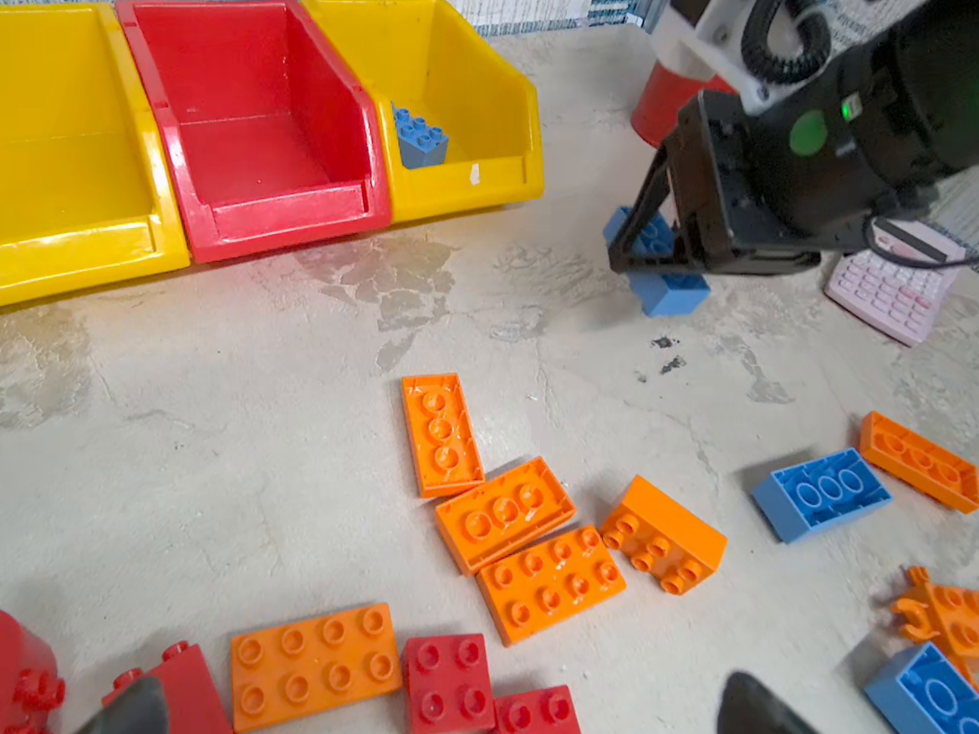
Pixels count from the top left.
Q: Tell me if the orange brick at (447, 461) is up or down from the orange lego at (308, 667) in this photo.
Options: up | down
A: up
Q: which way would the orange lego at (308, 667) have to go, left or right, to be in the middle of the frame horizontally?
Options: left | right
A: right
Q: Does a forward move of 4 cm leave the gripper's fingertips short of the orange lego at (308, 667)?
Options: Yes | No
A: Yes
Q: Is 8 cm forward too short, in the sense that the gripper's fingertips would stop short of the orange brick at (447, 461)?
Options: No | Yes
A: Yes
